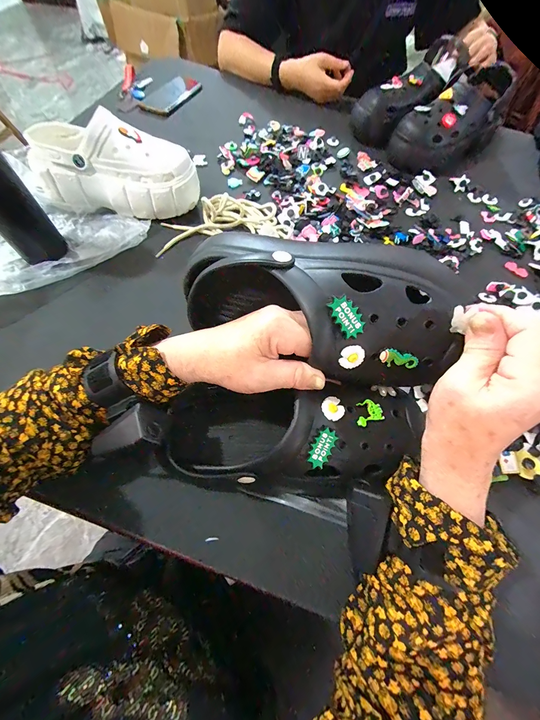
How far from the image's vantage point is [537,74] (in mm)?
995

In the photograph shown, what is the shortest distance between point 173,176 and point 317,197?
0.244 meters

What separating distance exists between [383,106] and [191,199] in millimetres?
434

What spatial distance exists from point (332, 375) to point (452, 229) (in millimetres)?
448

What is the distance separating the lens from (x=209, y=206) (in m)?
0.458

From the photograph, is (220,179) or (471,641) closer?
(471,641)

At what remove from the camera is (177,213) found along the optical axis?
0.469 m

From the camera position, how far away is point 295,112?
705 millimetres

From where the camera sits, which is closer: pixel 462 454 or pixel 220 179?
pixel 462 454

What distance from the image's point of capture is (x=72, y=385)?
0.781ft

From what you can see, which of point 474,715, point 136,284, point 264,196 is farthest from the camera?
point 264,196

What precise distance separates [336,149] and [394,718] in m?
0.785

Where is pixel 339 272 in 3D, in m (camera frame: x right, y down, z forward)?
(0.055, -0.069, 0.225)

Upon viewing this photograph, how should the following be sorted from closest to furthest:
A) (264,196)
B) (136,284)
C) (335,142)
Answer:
(136,284), (264,196), (335,142)

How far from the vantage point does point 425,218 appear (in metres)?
0.501

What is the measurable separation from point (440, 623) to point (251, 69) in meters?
1.159

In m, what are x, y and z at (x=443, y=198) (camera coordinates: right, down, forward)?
(0.327, -0.305, 0.537)

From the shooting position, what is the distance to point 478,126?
1.793 feet

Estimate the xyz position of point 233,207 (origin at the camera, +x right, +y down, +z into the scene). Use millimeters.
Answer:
(-61, -256, 478)

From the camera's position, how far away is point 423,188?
1.764ft

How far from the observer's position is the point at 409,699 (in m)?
0.192

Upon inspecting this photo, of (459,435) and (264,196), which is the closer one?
(459,435)

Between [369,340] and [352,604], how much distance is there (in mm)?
221
